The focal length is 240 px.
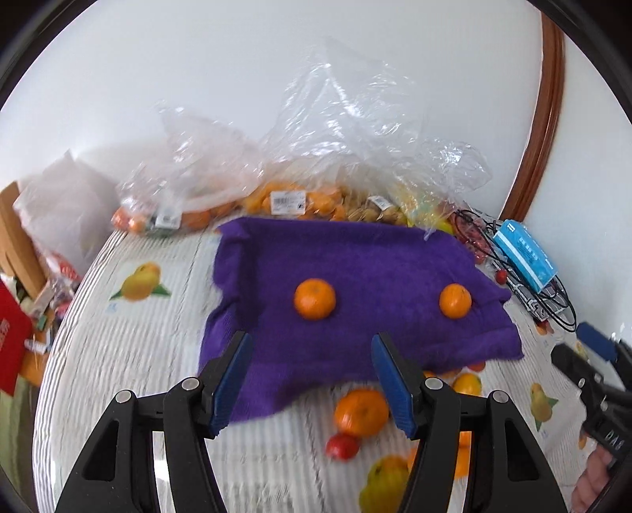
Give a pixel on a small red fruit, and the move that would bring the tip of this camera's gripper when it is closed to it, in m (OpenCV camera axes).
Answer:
(341, 446), offset (0.022, 0.091, 0.013)

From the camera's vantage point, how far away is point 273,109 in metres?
0.359

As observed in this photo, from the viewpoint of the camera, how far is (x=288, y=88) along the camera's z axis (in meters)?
0.224

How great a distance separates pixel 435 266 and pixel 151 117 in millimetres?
572

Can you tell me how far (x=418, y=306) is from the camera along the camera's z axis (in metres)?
0.279

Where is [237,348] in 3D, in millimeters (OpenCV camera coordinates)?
(-31, 31, 94)

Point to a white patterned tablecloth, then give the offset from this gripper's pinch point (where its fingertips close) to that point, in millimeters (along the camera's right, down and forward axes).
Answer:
(119, 356), offset (-194, 48, 47)

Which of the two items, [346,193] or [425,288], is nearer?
[425,288]

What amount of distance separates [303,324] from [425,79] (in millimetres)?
502

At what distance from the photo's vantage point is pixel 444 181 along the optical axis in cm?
22.9

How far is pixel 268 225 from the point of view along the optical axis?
309mm

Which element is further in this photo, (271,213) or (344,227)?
(271,213)

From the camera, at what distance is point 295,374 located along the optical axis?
0.166 m

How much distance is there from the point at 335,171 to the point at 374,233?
108 millimetres

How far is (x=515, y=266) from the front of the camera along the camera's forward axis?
1.185 feet

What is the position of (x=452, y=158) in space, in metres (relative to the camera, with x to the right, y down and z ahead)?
(0.154, -0.126, 0.211)

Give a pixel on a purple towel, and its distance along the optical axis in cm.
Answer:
[355,252], 33.9 cm

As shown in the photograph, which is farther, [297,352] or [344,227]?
[344,227]

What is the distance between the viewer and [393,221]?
391 mm

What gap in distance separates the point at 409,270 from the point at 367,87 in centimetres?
27.0
